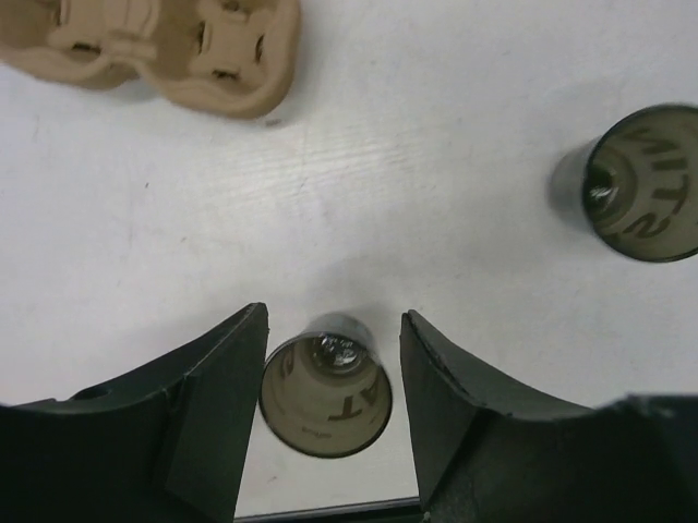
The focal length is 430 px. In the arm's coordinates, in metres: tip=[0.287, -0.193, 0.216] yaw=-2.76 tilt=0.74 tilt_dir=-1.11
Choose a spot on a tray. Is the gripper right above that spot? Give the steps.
Tray: pixel (164, 49)
Where the gripper would land: (362, 249)
Error right in the image: about -0.134 m
Error up in the image: about 0.142 m
Image right, in the arm's axes = (cos(yaw), sin(yaw)) = (cos(-2.76), sin(-2.76)) = (-0.928, -0.372)
Image up, in the arm's axes = (-sin(yaw), cos(yaw)) = (0.372, -0.928)
Move = error right * image right + error up * image up = -0.134 * (-0.928, -0.372) + 0.142 * (0.372, -0.928) = (0.177, -0.082) m
Target = tip + move = (0.287, -0.193) + (0.177, -0.082) = (0.464, -0.275) m
Length of the move = sqrt(0.177^2 + (-0.082)^2) = 0.195 m
Lined up (within 0.02 m)? 0.195 >= 0.02, so no
